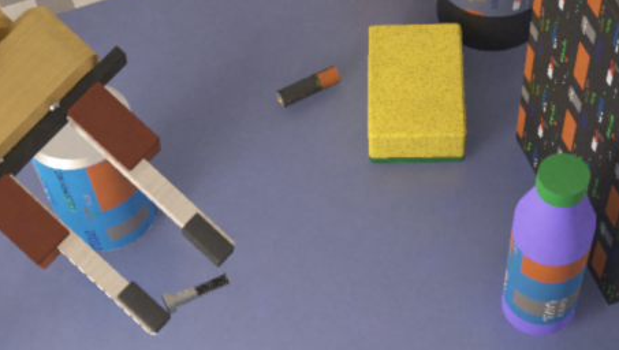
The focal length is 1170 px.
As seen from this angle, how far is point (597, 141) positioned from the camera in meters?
0.733

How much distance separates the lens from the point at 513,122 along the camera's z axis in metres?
0.898

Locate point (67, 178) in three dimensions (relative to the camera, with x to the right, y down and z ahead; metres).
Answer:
(-0.160, 0.002, 0.776)

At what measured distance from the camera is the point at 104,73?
1.683ft

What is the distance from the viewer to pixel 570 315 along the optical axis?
78.6cm

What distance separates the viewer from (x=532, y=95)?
0.824 meters

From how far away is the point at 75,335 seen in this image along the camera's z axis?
0.815 metres

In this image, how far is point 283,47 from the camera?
958 millimetres

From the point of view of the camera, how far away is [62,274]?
84.5 centimetres

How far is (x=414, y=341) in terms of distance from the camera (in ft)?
2.609
